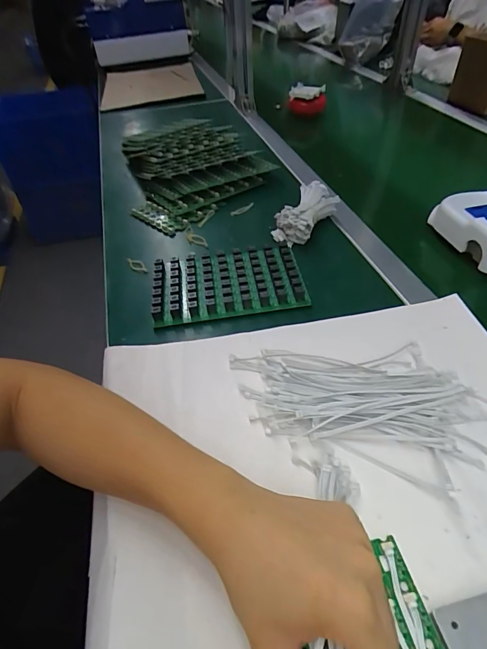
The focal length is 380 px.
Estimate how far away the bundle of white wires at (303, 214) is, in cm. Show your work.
Edges: (326, 185), (276, 242)
Actual size ~ 11.0 cm
Size in pixels = sqrt((326 - 276)**2 + (242 - 185)**2) = 76 px
Distance from the camera = focal length * actual size / size in pixels = 380 * 11.0 / 76 = 55.0 cm
